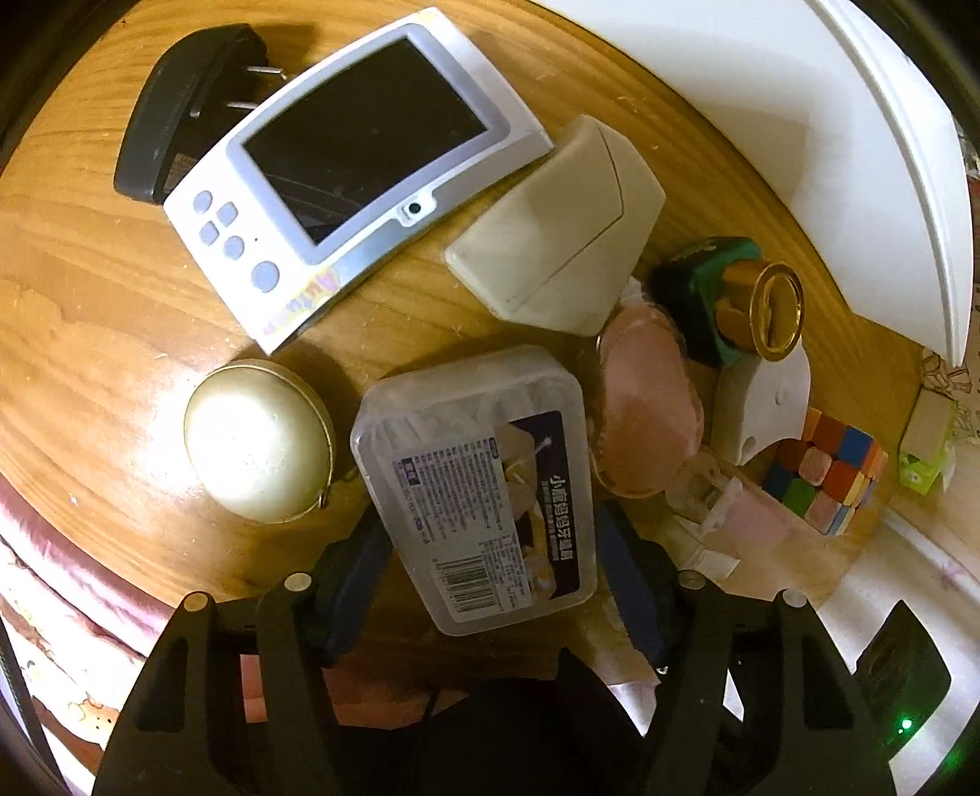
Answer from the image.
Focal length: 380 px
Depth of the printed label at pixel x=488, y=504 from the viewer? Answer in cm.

9.3 cm, roughly.

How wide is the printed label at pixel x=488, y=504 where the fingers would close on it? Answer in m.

Best guess: 0.041 m.

